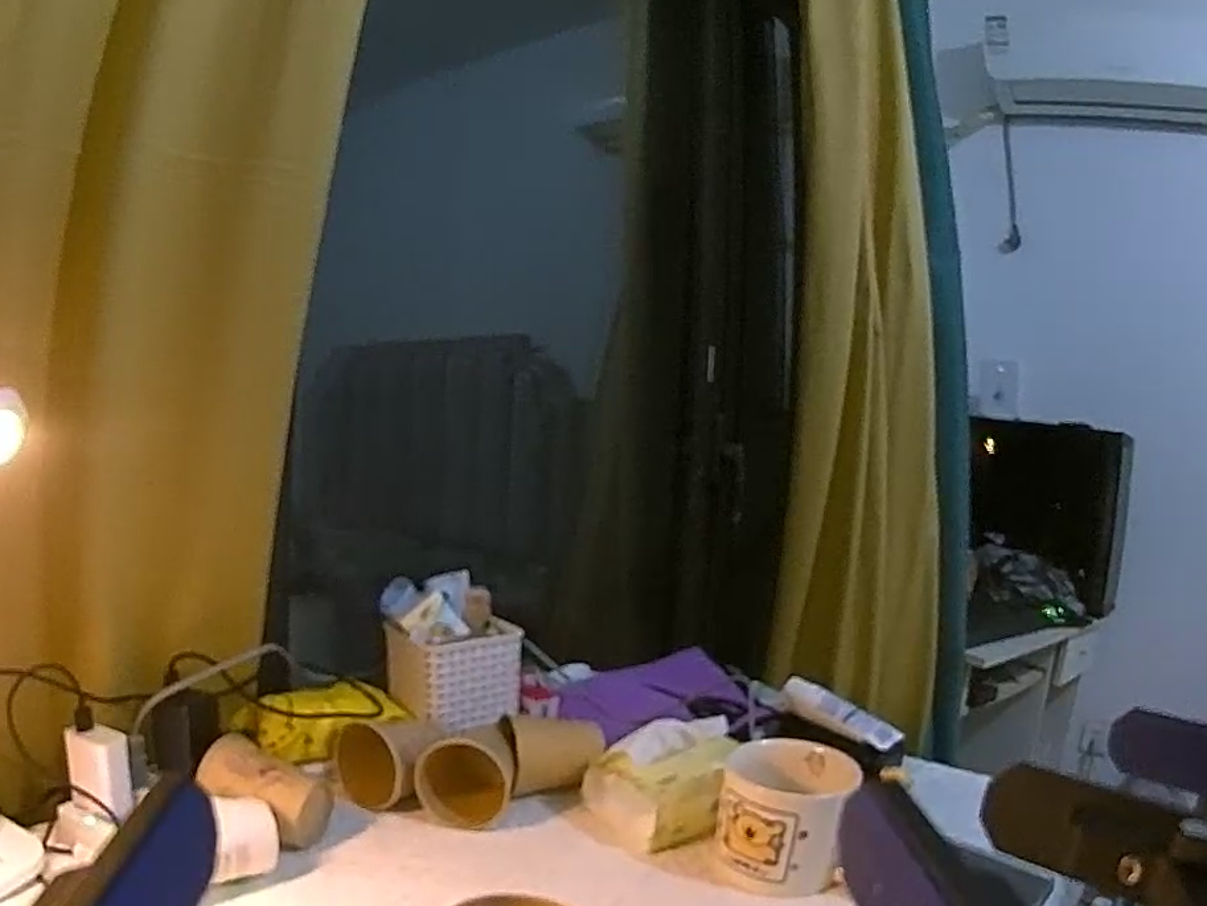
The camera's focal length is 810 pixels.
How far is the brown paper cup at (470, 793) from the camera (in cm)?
63.3
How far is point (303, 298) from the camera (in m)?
0.579
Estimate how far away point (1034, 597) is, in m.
1.578
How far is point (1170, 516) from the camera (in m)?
1.654
